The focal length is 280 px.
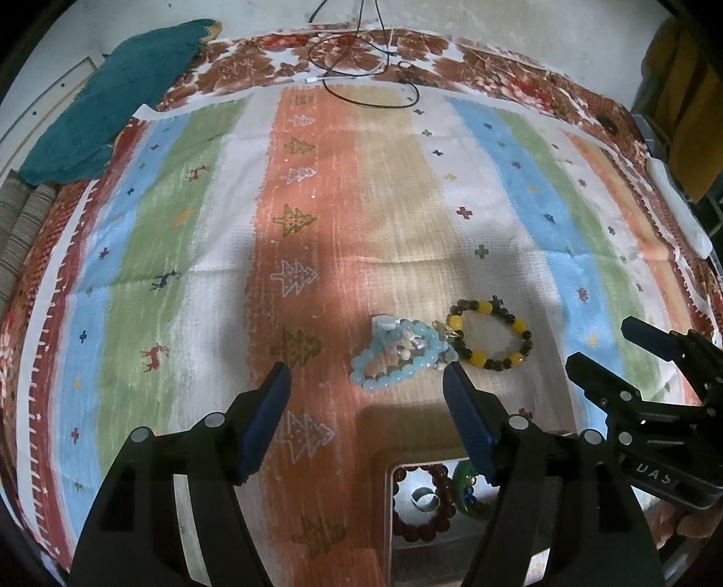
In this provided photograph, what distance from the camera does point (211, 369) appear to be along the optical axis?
0.645ft

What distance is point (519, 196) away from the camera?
0.323 meters

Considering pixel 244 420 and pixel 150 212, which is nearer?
pixel 244 420

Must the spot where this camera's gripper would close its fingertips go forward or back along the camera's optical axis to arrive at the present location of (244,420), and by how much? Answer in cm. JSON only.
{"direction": "back", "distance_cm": 5.7}

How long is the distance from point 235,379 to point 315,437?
77 mm

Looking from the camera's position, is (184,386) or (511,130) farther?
(511,130)

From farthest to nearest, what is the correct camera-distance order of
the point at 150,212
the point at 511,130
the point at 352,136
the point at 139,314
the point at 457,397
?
the point at 511,130 → the point at 352,136 → the point at 150,212 → the point at 139,314 → the point at 457,397

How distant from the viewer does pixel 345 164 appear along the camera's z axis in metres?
0.312

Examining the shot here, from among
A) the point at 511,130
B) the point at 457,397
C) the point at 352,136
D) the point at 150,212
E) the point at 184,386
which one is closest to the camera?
the point at 457,397

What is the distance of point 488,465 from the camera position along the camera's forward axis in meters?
0.062

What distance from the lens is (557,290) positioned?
260 millimetres

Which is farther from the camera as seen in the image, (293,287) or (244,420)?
(293,287)

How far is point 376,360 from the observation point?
21.7cm

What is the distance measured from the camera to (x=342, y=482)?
0.559 ft

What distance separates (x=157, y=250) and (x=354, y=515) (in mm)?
318

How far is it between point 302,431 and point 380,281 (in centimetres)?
14.4

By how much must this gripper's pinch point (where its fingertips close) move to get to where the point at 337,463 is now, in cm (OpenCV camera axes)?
(-2.1, 8.6, 4.6)

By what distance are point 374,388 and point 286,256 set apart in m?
0.142

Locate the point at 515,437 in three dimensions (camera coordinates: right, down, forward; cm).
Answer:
(4.2, 4.0, 6.4)

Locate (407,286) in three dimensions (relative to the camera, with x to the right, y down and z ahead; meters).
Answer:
(0.038, -0.011, 0.251)

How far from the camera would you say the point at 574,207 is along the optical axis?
13.33 inches

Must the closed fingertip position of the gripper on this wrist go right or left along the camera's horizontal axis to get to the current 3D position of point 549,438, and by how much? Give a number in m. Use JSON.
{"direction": "right", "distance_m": 0.056}

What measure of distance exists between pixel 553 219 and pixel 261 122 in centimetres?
45.0

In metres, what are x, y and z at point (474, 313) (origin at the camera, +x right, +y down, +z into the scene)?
(0.100, 0.014, 0.246)

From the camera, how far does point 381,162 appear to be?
1.049 feet

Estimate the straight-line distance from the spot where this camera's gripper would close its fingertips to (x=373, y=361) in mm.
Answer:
87

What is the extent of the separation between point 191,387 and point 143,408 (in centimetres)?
6.1
